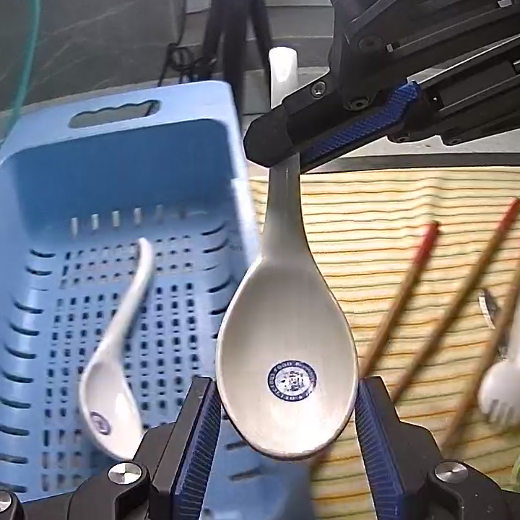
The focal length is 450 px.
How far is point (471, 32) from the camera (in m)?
0.097
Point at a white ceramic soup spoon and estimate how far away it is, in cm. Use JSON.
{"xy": [285, 365], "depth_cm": 12.9}
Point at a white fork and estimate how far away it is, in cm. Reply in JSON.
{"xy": [509, 379], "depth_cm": 21.5}
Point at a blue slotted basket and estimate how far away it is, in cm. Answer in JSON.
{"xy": [22, 343], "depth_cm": 25.0}
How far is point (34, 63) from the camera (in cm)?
36.7
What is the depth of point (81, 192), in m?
0.311
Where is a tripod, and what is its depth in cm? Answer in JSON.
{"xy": [235, 3], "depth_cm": 31.2}
